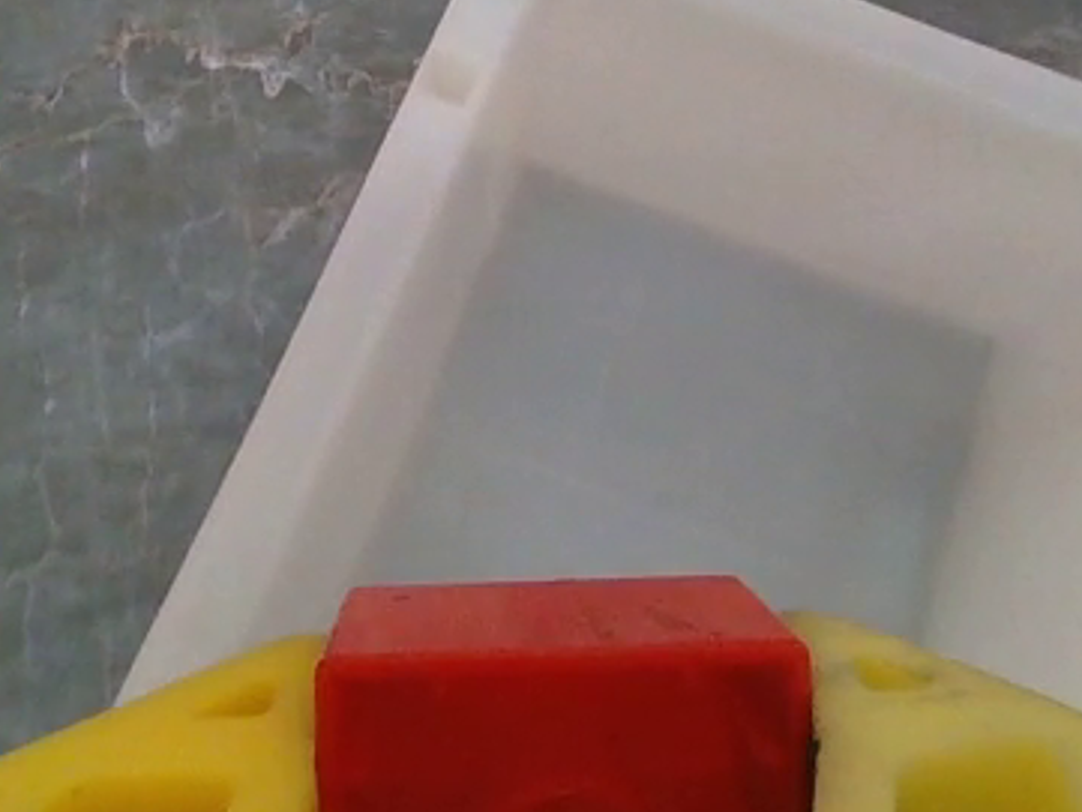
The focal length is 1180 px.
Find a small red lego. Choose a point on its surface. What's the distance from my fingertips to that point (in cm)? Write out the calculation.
Where the fingertips would meet: pixel (578, 690), depth ≈ 9.4 cm
Small red lego: pixel (567, 762), depth ≈ 6.8 cm
Forward = object depth - fingertip depth = 6.8 - 9.4 = -2.6 cm
Right of the fingertips ≈ -0.1 cm
Down from the fingertips ≈ -0.5 cm
Total distance = √(forward² + right² + down²) = √((-2.6)² + (-0.1)² + (-0.5)²) = 2.6 cm
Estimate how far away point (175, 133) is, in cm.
23.5
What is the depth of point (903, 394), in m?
0.228
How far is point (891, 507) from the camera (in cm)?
22.1
